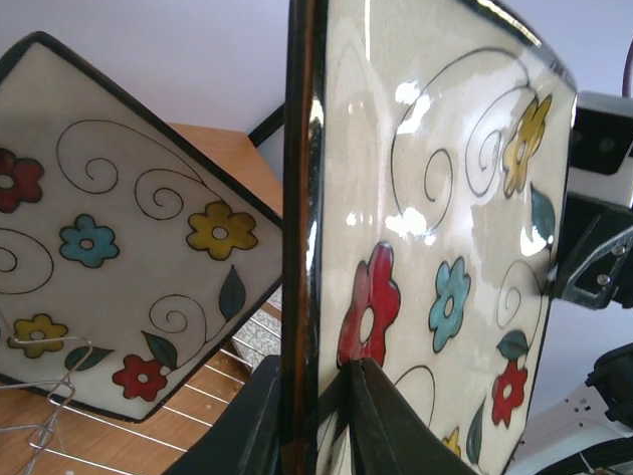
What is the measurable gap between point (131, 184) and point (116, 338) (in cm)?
12.3

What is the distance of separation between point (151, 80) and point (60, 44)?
1.267ft

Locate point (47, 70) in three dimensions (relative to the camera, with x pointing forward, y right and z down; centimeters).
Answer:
(20.4, -14.1, -8.8)

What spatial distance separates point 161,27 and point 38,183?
0.33 meters

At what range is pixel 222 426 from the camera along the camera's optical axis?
0.198 feet

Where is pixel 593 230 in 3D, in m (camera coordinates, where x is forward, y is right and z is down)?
(0.234, 0.166, -0.004)

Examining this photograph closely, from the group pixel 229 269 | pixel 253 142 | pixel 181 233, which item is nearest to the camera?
pixel 181 233

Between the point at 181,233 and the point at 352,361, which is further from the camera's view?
the point at 181,233

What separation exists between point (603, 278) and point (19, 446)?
420 mm

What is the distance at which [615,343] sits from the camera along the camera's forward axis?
0.81 meters

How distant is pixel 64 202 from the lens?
24.1 cm

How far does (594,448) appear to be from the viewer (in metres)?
0.51

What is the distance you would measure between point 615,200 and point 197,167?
273 millimetres

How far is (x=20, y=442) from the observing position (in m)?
0.28

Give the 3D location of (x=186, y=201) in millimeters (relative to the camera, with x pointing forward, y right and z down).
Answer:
(263, -87, -24)

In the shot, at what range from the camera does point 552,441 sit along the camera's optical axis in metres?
0.53

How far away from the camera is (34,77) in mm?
204

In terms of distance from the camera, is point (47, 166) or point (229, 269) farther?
point (229, 269)

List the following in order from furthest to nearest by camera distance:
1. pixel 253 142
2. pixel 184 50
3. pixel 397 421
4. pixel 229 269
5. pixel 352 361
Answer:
pixel 253 142, pixel 184 50, pixel 229 269, pixel 352 361, pixel 397 421

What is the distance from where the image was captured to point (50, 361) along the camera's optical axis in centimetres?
28.1

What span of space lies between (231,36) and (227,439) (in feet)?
2.02

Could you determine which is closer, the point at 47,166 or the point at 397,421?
the point at 397,421

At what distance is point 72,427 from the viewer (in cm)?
31.5
